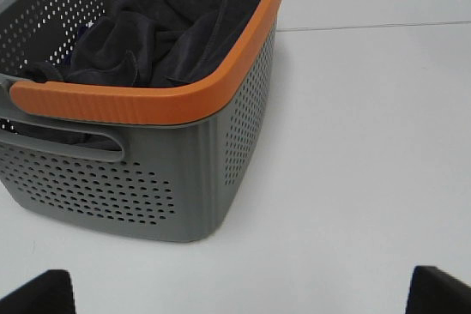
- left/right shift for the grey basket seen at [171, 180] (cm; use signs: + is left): 5.3
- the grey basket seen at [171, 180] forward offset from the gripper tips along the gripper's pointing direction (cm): 22.0
